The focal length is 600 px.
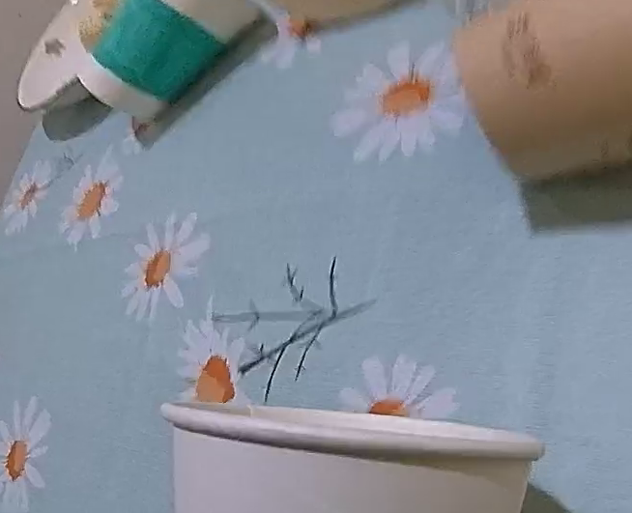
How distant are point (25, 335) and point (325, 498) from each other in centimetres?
30.3

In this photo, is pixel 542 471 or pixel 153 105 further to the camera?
pixel 153 105

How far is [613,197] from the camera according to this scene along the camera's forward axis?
0.166m

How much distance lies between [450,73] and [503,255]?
3.49 inches

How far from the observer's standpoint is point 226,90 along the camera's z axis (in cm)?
31.1

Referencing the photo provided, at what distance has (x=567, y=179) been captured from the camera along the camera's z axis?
0.581ft

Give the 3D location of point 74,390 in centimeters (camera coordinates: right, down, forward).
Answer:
(-12.0, 6.1, 27.2)

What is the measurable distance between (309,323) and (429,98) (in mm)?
100

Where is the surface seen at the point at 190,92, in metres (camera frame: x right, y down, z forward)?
(-0.071, -0.098, 0.333)

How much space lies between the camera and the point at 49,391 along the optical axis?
28.5cm

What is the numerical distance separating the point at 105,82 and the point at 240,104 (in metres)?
0.077

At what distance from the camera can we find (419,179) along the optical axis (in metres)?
0.210

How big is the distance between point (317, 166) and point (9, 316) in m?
0.237

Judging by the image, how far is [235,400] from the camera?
210 millimetres

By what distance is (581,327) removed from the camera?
0.153m

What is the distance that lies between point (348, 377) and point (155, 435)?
3.55 inches

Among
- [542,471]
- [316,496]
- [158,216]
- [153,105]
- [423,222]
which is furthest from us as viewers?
[153,105]

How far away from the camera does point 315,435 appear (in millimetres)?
80

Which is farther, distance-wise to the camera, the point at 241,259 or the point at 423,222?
the point at 241,259

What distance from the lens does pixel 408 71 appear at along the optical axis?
24.0cm

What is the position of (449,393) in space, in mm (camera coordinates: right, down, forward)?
(39, 39, 166)

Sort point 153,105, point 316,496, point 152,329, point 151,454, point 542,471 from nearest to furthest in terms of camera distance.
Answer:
1. point 316,496
2. point 542,471
3. point 151,454
4. point 152,329
5. point 153,105

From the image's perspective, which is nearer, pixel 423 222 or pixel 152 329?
pixel 423 222
